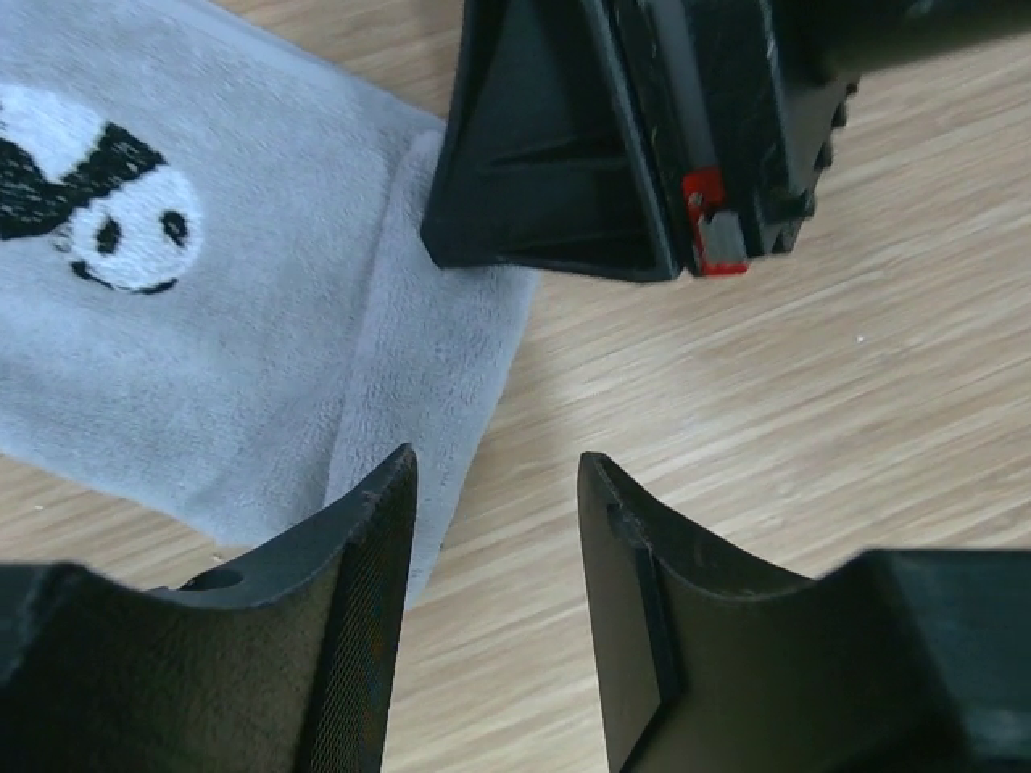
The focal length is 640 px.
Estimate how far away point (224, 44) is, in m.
0.177
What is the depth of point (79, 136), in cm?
17.0
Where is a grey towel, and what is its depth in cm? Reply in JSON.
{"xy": [231, 321], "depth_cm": 18.1}
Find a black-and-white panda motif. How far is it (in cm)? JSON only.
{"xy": [84, 186], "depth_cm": 17.1}
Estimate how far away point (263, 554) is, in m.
0.087
